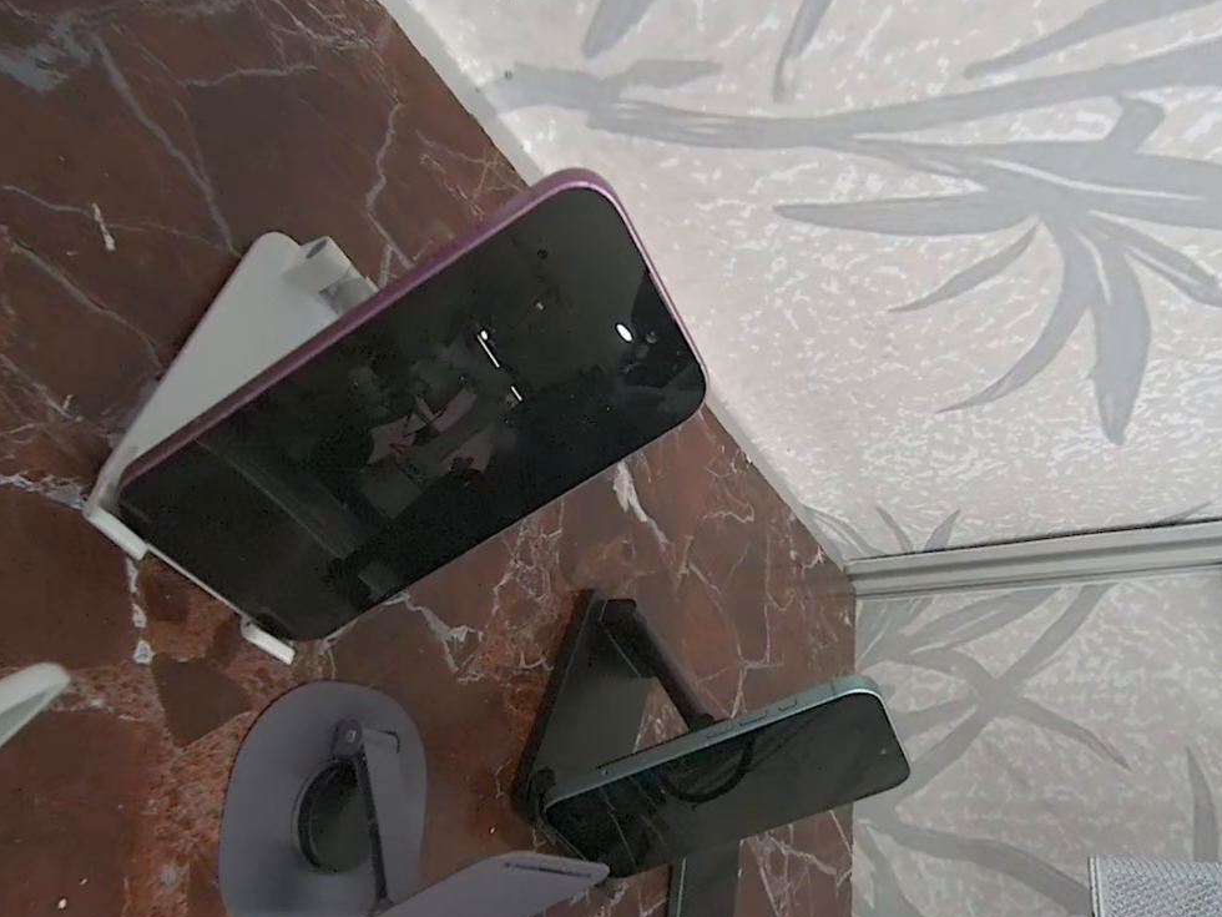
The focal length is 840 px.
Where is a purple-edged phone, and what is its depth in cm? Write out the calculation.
Position in the image: (516, 368)
Edge pixels: (199, 582), (653, 273)
Size in the image = √((653 − 199)² + (582 − 273)²) = 549 px
Actual size ≈ 14.5 cm
Distance from the camera = focal length × actual size / size in the image = 840 × 14.5 / 549 = 22.2 cm
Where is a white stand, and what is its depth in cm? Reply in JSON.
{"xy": [292, 286], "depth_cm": 27.8}
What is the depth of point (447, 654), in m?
0.339
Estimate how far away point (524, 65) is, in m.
0.411
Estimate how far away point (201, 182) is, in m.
0.266
